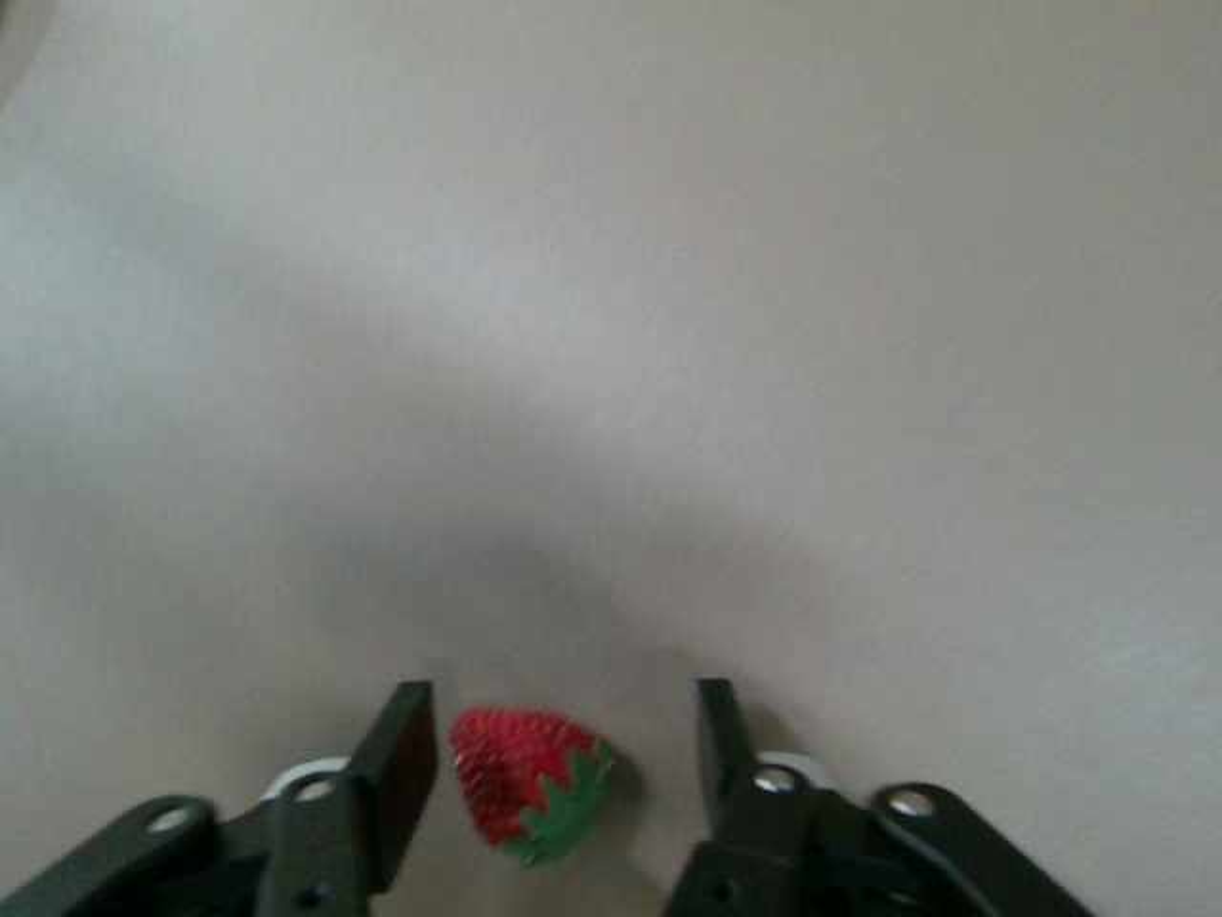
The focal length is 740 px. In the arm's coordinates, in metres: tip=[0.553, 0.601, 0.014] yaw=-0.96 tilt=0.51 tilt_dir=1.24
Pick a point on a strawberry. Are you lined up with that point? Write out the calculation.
Strawberry: at (531, 768)
Going straight down, the gripper lands at: (573, 729)
Offset right in the picture ≈ -0.007 m
Offset up in the picture ≈ -0.008 m
Picture right, in the arm's axes = (cos(yaw), sin(yaw)) = (cos(-0.96), sin(-0.96)) = (0.574, -0.819)
Picture up, in the arm's axes = (-sin(yaw), cos(yaw)) = (0.819, 0.574)
Move = offset right × picture right + offset up × picture up = -0.007 × (0.574, -0.819) + (-0.008) × (0.819, 0.574) = (-0.011, 0.001) m
Target = tip + move = (0.553, 0.601) + (-0.011, 0.001) = (0.542, 0.602) m
Length of the move = √((-0.011)² + 0.001²) = 0.011 m
Lined up (within 0.02 m)? 0.011 < 0.02, so yes
